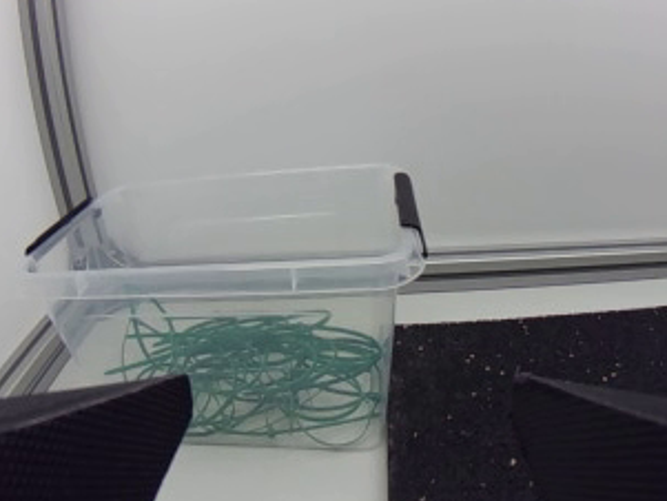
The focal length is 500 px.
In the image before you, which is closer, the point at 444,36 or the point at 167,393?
the point at 167,393

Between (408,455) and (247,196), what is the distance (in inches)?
10.47

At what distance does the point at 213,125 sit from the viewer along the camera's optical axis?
55.7 centimetres

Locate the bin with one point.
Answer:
[240, 260]

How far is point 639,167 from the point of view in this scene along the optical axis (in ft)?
1.751

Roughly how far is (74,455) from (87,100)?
23.40 inches

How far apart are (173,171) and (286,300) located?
0.355m

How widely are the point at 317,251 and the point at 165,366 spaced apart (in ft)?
0.620

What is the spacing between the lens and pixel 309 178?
445 millimetres

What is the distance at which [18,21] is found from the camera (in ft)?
1.486

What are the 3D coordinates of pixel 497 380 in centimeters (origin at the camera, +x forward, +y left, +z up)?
(40.8, -14.1, -11.2)

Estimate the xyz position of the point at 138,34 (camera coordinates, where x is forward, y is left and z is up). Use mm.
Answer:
(511, 226, 249)

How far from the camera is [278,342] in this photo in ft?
1.038

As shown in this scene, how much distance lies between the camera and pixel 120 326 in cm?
32.2

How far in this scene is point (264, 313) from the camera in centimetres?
30.3

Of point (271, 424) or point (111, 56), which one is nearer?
point (271, 424)

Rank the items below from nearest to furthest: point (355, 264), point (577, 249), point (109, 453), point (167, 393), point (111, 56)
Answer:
1. point (109, 453)
2. point (167, 393)
3. point (355, 264)
4. point (111, 56)
5. point (577, 249)

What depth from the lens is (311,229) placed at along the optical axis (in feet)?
1.524
